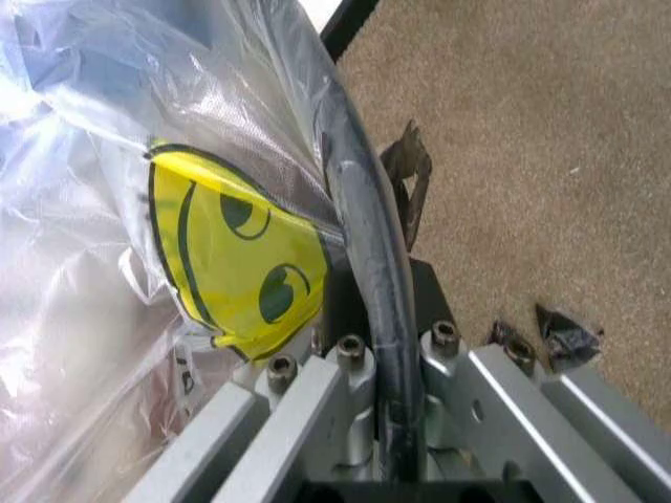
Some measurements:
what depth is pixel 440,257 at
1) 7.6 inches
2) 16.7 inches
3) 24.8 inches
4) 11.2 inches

2) 16.7 inches

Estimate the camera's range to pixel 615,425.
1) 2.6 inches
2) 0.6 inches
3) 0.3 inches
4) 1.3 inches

1) 2.6 inches

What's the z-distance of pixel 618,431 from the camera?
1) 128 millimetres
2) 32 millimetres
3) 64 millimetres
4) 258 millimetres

3) 64 millimetres

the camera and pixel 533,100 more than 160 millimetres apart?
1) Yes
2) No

1) Yes

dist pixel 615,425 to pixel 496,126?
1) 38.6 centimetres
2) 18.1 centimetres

1) 38.6 centimetres

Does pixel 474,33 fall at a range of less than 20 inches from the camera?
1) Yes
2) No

1) Yes

